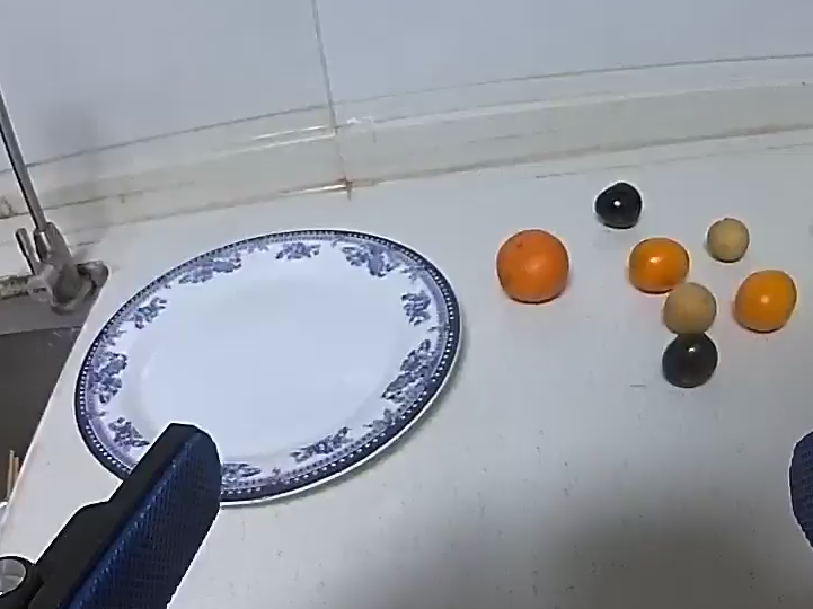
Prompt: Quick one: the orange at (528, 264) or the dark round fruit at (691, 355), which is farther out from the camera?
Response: orange

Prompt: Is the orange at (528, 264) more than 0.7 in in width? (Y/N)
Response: Y

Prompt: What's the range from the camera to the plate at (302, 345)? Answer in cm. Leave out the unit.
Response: 36.2

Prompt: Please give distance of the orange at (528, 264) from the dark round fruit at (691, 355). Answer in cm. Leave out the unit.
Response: 10.3

